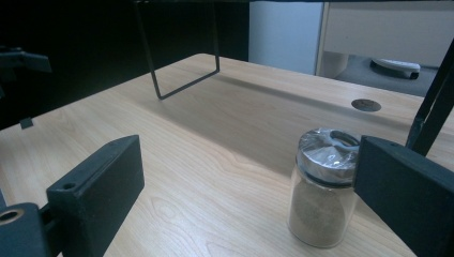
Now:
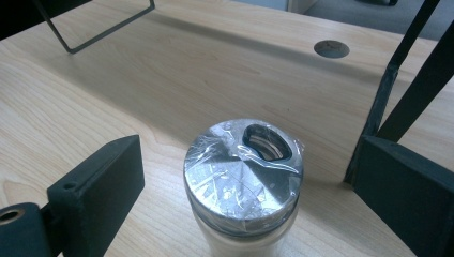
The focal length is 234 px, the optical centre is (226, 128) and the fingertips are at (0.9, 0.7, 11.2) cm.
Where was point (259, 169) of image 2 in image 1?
[342, 150]
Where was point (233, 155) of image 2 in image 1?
[327, 143]
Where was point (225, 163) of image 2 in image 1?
[322, 147]
